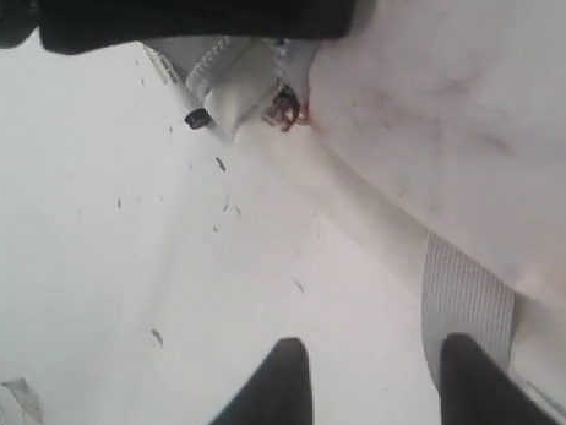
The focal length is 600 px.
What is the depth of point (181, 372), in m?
0.362
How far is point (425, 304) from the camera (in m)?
0.243
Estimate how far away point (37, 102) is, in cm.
38.3
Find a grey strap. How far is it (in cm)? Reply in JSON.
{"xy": [462, 294], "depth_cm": 23.6}
